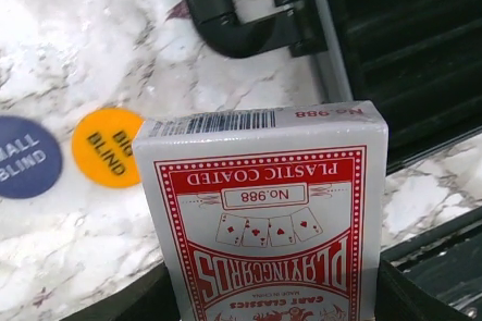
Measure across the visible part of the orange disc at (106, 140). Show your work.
True size ≈ 4.7 cm
Endpoints: (104, 186), (108, 108)
Size in the image = √((108 - 104)² + (186 - 108)²) = 78 px
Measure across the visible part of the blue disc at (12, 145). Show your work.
True size ≈ 4.8 cm
Endpoints: (12, 115), (12, 198)
Size in the image = 198 - 115 = 83 px
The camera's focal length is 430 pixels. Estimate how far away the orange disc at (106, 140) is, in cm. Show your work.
Distance from the camera = focal length × true size / size in the image = 430 × 4.7 / 78 = 25.9 cm
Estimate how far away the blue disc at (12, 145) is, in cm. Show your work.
Distance from the camera = focal length × true size / size in the image = 430 × 4.8 / 83 = 24.9 cm
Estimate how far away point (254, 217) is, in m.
0.119
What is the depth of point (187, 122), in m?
0.116
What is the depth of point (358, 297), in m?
0.138
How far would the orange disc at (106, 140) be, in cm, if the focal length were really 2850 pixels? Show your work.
Distance from the camera = focal length × true size / size in the image = 2850 × 4.7 / 78 = 171.7 cm
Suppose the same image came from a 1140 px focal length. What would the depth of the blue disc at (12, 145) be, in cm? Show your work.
Distance from the camera = focal length × true size / size in the image = 1140 × 4.8 / 83 = 65.9 cm
